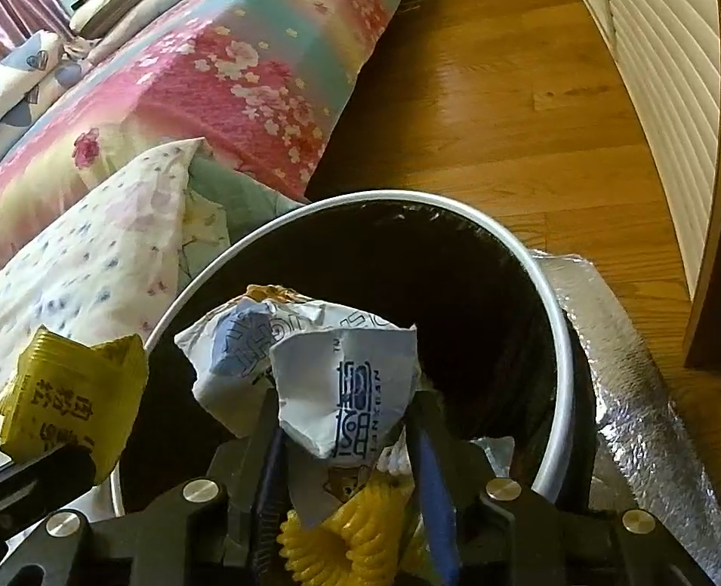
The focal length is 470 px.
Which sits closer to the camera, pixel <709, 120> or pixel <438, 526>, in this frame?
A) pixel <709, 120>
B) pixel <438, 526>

B

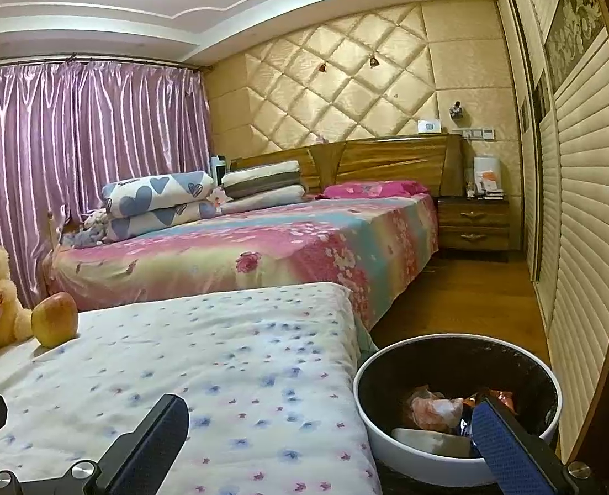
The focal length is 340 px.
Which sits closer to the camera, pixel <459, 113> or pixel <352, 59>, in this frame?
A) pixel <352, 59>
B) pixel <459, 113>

B

